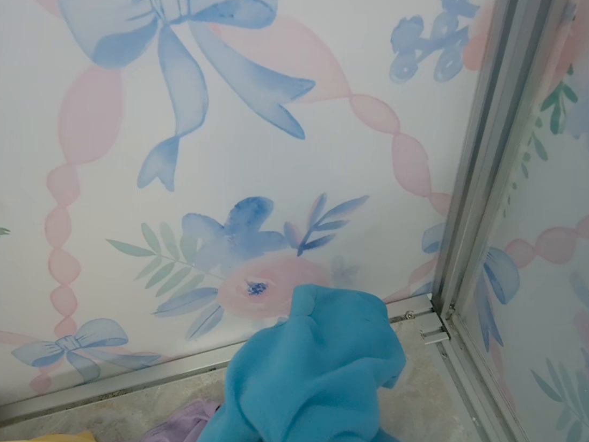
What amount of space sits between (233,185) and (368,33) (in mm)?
165

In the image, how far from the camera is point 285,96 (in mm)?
305

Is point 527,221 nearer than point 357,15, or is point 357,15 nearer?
point 357,15

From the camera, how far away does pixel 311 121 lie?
0.32 meters

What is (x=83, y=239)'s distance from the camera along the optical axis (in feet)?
1.16

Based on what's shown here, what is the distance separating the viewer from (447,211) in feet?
1.41

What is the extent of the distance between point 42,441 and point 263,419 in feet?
1.17

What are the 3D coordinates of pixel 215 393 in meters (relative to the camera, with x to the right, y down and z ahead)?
(-0.103, 0.211, 0.452)

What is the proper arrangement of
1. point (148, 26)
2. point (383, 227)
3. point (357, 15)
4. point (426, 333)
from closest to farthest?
point (148, 26) → point (357, 15) → point (383, 227) → point (426, 333)

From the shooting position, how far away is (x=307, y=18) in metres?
0.27

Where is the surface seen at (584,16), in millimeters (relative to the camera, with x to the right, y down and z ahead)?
(191, -125, 254)

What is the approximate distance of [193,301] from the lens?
1.465 feet

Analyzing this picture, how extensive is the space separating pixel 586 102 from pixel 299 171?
0.725 feet

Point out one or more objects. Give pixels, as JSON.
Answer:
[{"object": "cloth", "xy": [316, 375]}]

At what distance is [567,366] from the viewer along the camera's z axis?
0.33 meters

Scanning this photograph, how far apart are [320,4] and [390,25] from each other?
57 millimetres

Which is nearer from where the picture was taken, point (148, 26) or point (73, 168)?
point (148, 26)

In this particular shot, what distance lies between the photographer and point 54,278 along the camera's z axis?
379mm
